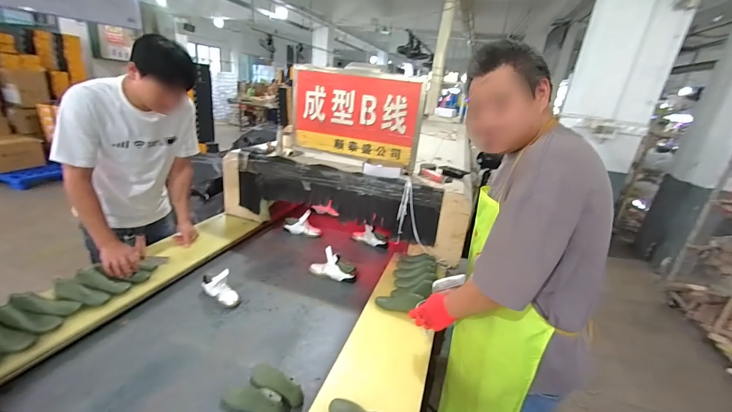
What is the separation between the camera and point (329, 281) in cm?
148.7

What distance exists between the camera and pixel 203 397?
856 millimetres

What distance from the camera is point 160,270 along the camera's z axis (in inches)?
49.49

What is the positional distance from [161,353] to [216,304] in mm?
238

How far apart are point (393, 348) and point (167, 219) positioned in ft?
4.145

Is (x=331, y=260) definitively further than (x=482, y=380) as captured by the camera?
Yes

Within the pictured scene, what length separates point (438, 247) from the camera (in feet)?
5.016

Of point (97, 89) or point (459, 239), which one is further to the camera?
point (459, 239)

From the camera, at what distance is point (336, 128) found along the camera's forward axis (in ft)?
5.546

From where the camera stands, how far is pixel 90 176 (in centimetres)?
116.5

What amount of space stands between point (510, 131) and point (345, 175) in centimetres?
92.6

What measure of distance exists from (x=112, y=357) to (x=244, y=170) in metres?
0.994

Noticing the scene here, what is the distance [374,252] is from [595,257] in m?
1.083

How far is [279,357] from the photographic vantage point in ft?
3.273

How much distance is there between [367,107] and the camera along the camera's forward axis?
1.600 meters

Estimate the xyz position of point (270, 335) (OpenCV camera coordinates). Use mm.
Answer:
(-328, 443, 1080)

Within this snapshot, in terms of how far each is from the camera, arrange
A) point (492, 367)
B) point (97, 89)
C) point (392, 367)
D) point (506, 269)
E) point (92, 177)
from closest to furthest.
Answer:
point (506, 269)
point (492, 367)
point (392, 367)
point (97, 89)
point (92, 177)

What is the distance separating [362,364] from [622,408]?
1592mm

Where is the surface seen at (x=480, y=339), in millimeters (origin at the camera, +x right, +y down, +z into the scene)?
(312, 362, 859)

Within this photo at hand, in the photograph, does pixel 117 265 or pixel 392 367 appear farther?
pixel 117 265

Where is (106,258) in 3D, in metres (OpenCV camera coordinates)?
(-0.929, 0.187, 1.130)

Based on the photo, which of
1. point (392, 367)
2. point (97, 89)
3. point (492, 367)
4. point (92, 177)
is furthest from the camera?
point (92, 177)

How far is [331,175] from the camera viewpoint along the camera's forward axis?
5.235ft
